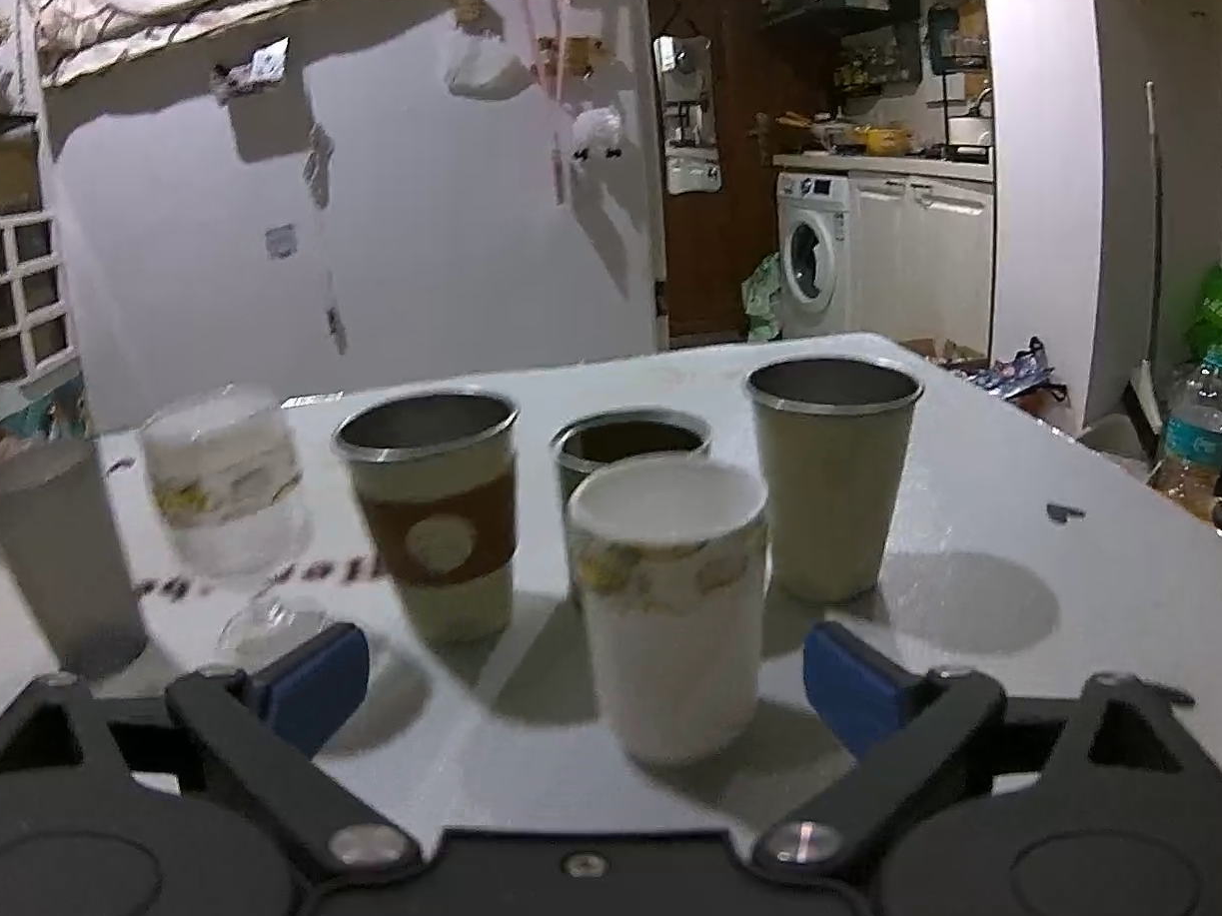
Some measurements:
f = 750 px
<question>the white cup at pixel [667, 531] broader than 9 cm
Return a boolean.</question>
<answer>false</answer>
